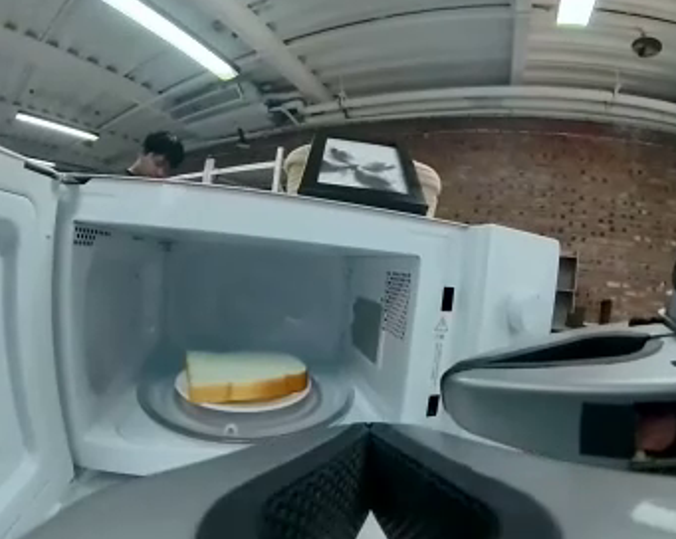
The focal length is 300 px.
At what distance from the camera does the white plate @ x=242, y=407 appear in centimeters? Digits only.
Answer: 26
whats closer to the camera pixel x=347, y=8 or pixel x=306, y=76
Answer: pixel x=347, y=8
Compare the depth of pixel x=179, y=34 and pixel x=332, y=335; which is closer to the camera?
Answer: pixel x=332, y=335
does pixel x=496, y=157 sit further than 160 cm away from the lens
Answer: Yes.
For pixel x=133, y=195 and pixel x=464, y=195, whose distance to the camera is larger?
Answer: pixel x=464, y=195
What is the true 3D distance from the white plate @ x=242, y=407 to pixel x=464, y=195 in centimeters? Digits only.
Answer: 272
